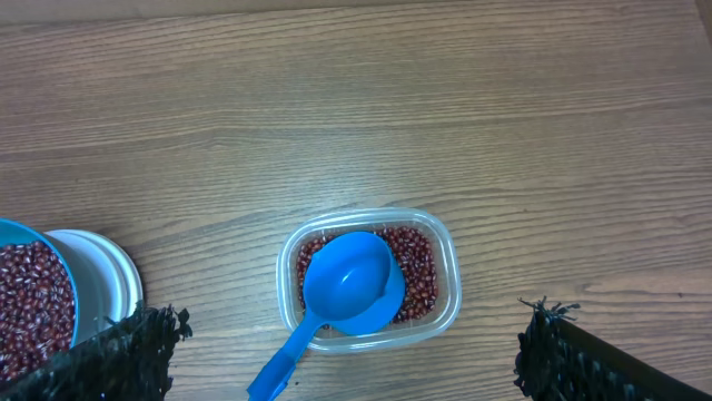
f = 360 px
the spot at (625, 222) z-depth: 41.7 centimetres
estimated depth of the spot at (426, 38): 45.5 centimetres
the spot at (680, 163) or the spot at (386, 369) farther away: the spot at (680, 163)
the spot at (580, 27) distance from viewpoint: 47.2 centimetres
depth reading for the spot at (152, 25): 43.7 centimetres
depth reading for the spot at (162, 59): 42.8 centimetres
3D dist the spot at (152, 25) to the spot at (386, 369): 48.2 centimetres
